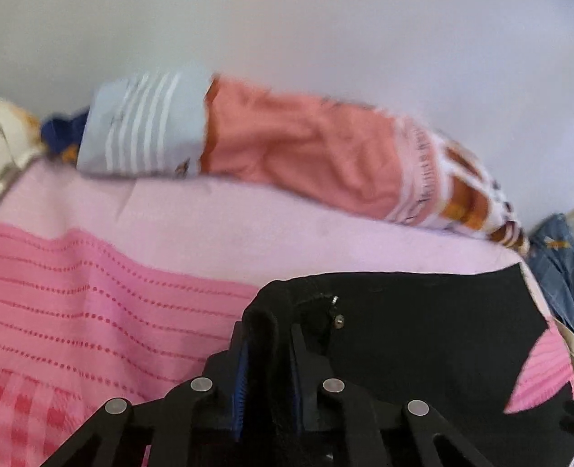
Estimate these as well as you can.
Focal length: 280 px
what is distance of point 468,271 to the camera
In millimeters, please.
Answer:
414
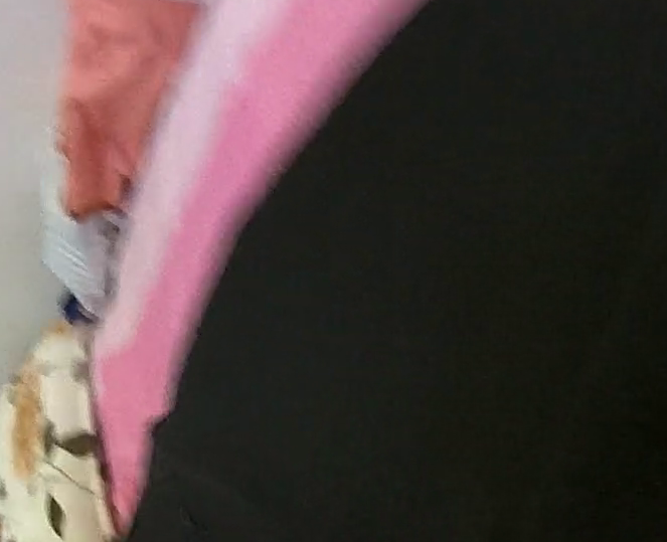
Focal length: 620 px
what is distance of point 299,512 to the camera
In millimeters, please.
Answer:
226
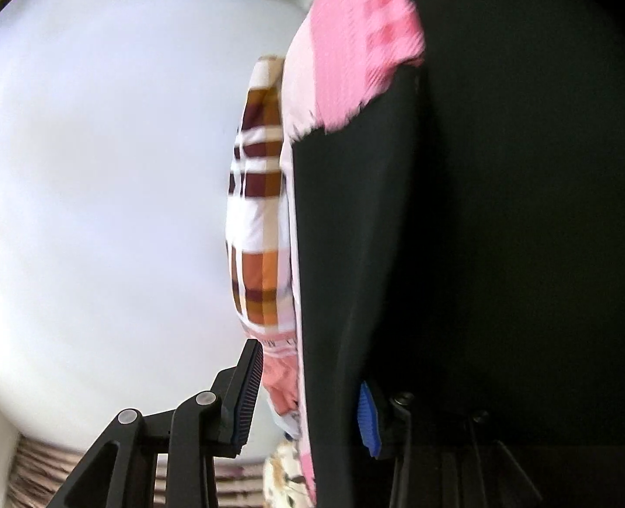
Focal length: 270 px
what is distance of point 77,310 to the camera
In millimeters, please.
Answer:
599
